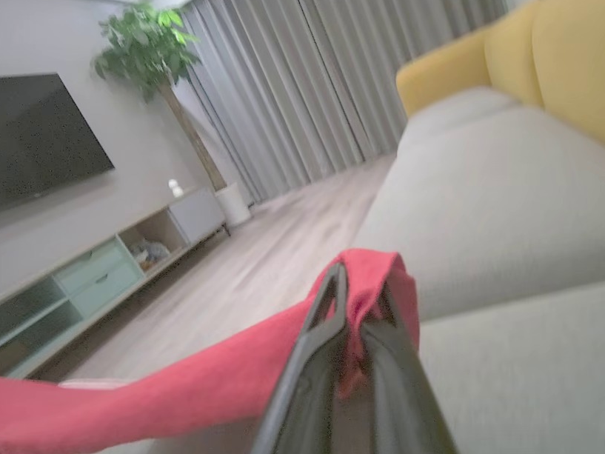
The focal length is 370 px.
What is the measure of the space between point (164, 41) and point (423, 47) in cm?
213.0

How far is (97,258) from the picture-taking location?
7.209ft

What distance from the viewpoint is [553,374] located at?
0.246 m

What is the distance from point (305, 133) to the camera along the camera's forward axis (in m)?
3.765

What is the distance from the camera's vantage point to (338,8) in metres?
3.240

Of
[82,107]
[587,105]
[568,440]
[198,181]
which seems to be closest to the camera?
[568,440]

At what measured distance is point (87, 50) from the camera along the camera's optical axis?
303.0 cm

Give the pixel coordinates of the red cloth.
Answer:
(209, 386)

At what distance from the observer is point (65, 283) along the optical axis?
2017 mm

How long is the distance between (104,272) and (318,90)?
2.438 meters

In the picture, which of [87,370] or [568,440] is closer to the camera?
[568,440]

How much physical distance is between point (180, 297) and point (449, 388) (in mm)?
2202

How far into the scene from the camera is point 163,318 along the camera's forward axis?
6.780 feet

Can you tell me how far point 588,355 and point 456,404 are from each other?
0.110 m

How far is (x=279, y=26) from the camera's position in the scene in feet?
11.380

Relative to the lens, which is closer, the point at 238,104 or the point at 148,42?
the point at 148,42

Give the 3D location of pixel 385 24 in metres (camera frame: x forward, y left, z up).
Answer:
(3.160, -0.721, 1.755)

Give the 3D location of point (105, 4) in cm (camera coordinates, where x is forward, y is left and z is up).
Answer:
(333.0, 165.0, 188.1)
